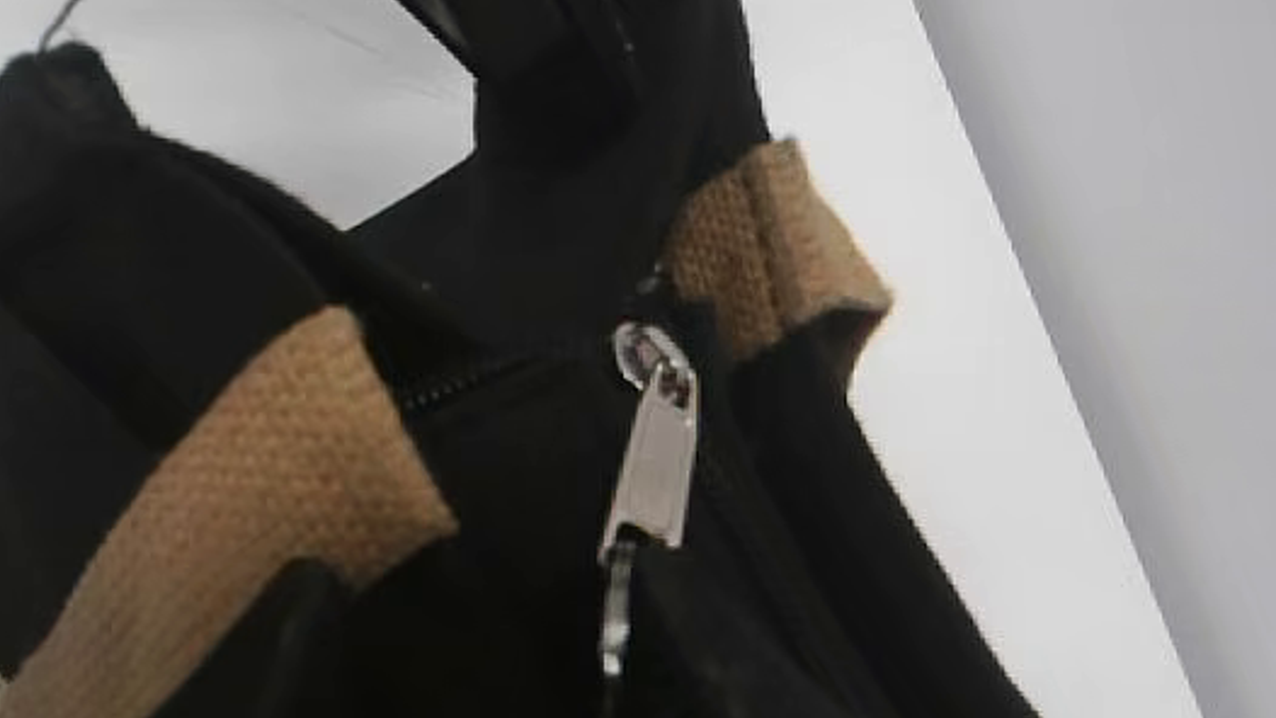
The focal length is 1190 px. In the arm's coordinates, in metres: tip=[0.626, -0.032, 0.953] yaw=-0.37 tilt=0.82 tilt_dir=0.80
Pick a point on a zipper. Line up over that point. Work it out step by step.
Zipper: pixel (525, 367)
Going straight down, the gripper lands at: (493, 657)
Error right in the picture ≈ -0.001 m
Error up in the picture ≈ 0.027 m
Picture right, in the arm's axes = (cos(yaw), sin(yaw)) = (cos(-0.37), sin(-0.37)) = (0.932, -0.362)
Picture up, in the arm's axes = (-sin(yaw), cos(yaw)) = (0.362, 0.932)
Move = error right × picture right + error up × picture up = -0.001 × (0.932, -0.362) + 0.027 × (0.362, 0.932) = (0.009, 0.026) m
New position = tip + move = (0.626, -0.032) + (0.009, 0.026) = (0.635, -0.006) m
Distance to move = √(0.009² + 0.026²) = 0.028 m
Lined up to begin with (within 0.02 m)? 0.028 ≥ 0.02, so no
